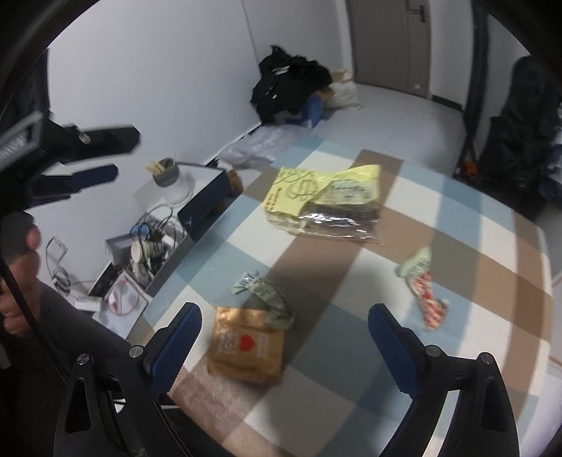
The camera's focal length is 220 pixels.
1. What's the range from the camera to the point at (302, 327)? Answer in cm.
16.2 cm
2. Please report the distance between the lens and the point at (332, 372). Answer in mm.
138 mm
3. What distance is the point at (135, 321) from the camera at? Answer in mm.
605 mm
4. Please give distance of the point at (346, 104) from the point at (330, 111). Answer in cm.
12.6 cm
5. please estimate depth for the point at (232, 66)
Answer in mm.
789 mm
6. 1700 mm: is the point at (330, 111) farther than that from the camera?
No
